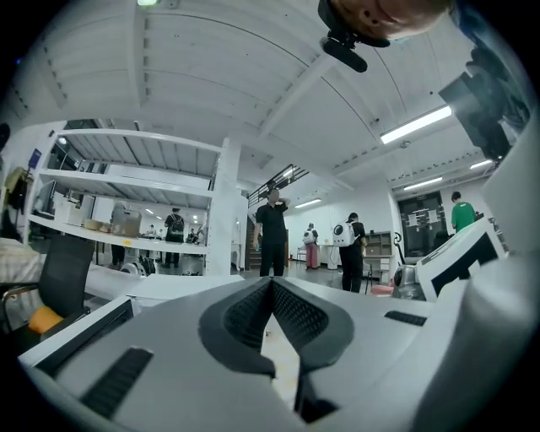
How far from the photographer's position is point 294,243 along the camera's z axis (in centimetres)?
496.2

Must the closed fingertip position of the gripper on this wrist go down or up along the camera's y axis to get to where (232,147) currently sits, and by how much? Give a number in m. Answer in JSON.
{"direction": "up", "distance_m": 0.961}

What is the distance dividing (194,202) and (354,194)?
4009 millimetres

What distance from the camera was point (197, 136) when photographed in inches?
65.66

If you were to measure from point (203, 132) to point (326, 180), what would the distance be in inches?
108.10

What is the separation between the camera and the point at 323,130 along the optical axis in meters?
1.777

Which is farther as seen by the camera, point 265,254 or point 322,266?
point 322,266

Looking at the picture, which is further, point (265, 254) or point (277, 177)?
point (277, 177)

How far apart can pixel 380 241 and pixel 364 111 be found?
291.5 cm

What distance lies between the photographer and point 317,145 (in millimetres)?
2143

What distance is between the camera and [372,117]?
1325 millimetres

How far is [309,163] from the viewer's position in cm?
238.2

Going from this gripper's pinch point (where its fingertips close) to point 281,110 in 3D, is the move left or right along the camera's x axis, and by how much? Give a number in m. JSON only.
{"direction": "right", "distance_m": 0.127}

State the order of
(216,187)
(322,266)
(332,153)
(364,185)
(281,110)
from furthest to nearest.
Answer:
(322,266) → (364,185) → (332,153) → (281,110) → (216,187)

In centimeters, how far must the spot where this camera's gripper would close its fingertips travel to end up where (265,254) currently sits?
171.8

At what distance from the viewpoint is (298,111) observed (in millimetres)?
1496

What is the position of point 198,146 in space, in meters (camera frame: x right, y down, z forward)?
(-0.589, -0.574, 0.885)

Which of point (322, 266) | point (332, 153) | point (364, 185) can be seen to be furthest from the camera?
point (322, 266)

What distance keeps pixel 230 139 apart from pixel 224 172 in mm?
545

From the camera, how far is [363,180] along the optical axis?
321.9 cm

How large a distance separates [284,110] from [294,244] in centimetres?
443.7

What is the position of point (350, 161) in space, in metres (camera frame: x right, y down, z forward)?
(1.772, -1.219, 2.432)

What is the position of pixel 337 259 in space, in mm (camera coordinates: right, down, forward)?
(1947, 1269, 3391)

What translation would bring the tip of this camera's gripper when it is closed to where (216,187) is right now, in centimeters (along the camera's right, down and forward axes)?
(-42.2, -27.2, 80.5)

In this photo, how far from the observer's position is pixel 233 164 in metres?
1.479

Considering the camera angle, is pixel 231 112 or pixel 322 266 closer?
pixel 231 112

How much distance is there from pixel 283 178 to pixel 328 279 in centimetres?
379.3
